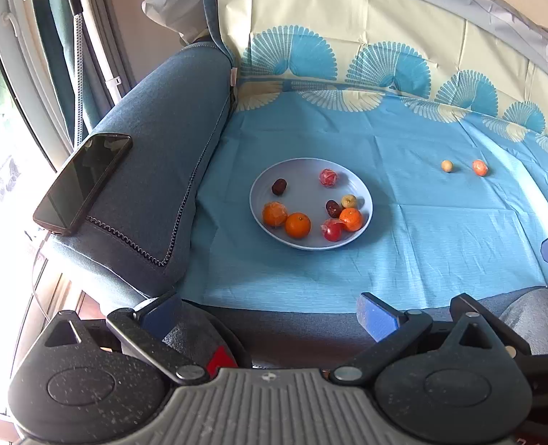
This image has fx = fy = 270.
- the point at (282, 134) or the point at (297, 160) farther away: the point at (282, 134)
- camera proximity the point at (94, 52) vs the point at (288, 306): the point at (288, 306)
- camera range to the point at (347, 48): 60.0 centimetres
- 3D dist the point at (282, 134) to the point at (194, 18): 46.5 centimetres
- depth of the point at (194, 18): 58.3 centimetres
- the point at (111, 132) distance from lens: 32.7 centimetres
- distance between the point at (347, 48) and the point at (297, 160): 41.2 centimetres
